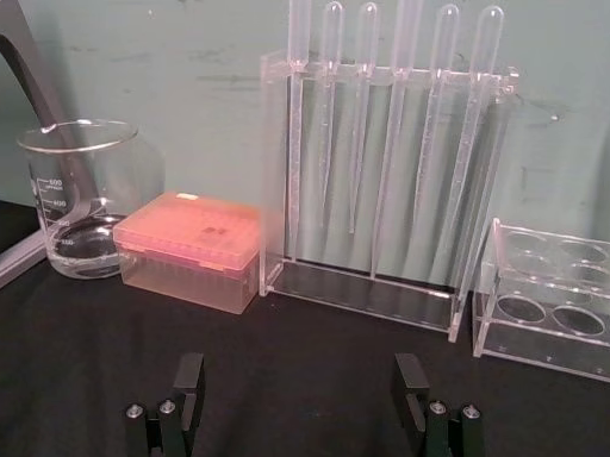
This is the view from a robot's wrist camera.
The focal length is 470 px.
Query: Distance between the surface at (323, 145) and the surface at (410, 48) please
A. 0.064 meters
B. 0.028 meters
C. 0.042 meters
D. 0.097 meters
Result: D.
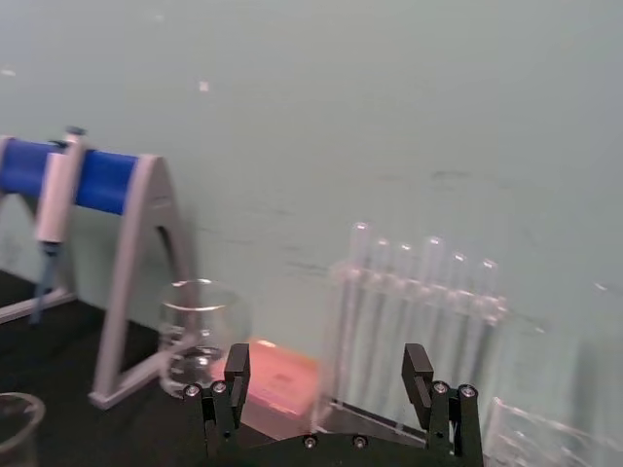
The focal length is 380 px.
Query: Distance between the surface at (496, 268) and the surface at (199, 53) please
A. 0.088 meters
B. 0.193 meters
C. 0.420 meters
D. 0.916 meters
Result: C.
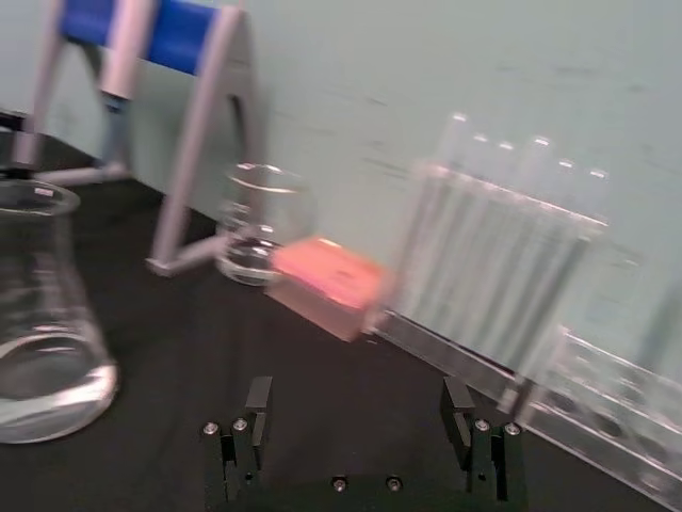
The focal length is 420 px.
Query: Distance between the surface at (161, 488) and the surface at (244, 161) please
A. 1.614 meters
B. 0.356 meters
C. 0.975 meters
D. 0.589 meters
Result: B.
